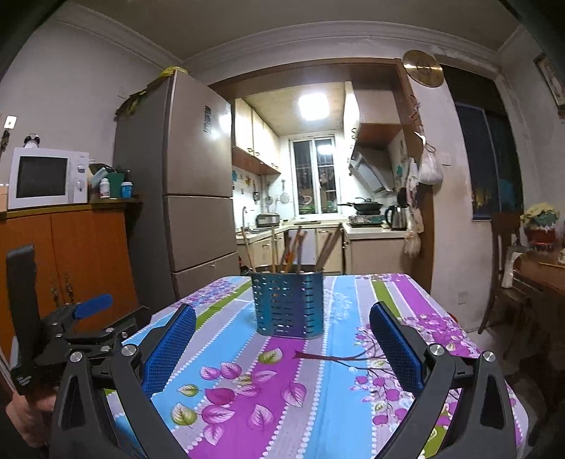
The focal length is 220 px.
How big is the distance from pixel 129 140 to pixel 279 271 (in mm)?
1196

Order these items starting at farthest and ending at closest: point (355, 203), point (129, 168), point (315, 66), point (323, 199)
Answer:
1. point (323, 199)
2. point (355, 203)
3. point (315, 66)
4. point (129, 168)

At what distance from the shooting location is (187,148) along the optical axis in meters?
0.935

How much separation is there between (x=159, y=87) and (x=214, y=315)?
1.183 m

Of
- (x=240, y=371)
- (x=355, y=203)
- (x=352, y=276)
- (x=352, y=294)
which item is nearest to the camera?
(x=240, y=371)

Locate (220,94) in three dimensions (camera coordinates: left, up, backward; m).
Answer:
(0.523, 1.268, -1.522)

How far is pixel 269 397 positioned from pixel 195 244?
2.912 ft

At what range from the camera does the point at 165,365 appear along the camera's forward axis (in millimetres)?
75

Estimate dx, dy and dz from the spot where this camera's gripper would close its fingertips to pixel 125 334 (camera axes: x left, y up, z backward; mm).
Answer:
(126, -39, -1)

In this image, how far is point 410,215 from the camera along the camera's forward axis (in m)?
1.326

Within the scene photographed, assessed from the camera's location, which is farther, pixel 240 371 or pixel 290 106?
pixel 290 106

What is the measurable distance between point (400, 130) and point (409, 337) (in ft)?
6.480

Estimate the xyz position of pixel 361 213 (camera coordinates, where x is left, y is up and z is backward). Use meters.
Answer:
(-0.841, 0.283, -2.183)

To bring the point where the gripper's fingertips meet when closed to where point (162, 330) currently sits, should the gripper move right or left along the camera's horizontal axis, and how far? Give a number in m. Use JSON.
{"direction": "left", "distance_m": 0.056}

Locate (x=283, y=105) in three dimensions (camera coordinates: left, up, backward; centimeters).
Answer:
(-2.5, 167.2, -231.6)

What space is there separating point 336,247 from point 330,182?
1196 millimetres

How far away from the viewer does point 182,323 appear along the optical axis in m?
0.097

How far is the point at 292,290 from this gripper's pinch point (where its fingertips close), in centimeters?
27.8

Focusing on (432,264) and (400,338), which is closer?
(400,338)

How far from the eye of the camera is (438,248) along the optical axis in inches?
46.12

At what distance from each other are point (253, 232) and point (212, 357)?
204.2 centimetres

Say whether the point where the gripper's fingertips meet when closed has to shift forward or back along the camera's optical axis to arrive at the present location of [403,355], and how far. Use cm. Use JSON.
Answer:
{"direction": "back", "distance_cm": 5.6}

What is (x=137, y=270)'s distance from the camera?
995 millimetres

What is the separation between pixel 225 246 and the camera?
49.88 inches

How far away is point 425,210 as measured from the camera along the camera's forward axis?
1.216 metres

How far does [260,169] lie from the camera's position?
3021 mm
